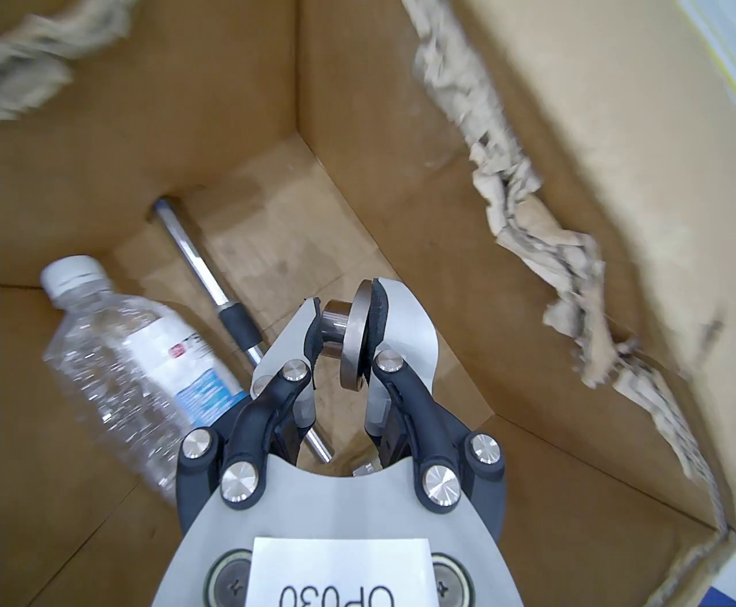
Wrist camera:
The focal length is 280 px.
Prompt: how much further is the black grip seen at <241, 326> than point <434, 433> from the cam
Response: Something like 12.9 cm.

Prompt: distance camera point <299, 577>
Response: Depth: 6.2 cm.

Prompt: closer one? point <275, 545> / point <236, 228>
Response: Point <275, 545> is closest.

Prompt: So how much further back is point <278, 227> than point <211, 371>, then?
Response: Point <278, 227> is farther by 4.6 cm.

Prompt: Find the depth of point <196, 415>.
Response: The depth is 17.0 cm.

